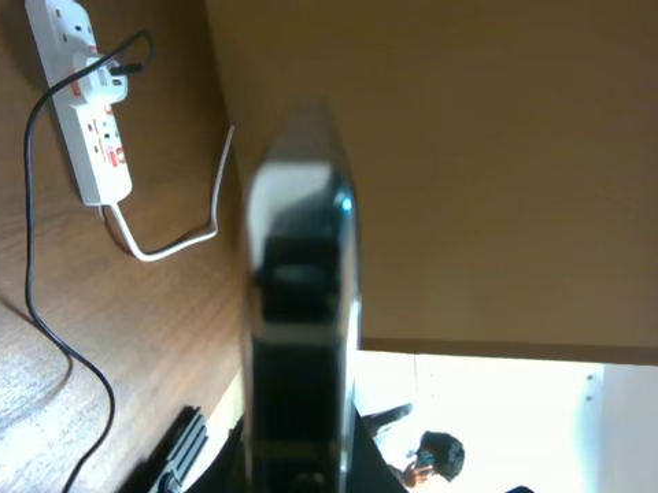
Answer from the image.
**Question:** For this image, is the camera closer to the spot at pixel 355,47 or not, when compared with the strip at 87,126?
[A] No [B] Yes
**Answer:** A

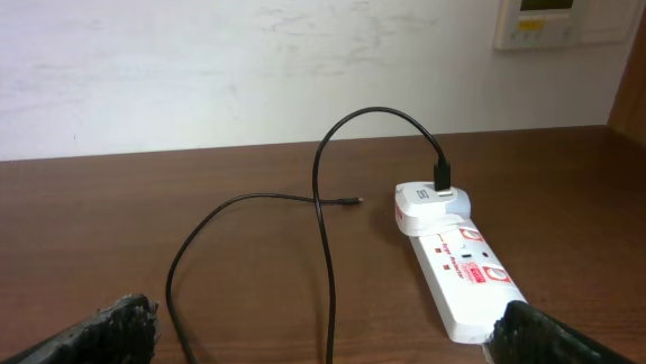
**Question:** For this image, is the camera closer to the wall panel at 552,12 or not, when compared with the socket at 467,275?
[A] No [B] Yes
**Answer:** A

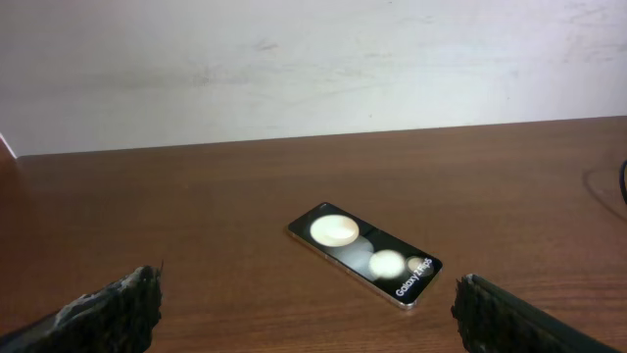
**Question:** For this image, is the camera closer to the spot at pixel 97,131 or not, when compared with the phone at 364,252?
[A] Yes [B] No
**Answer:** B

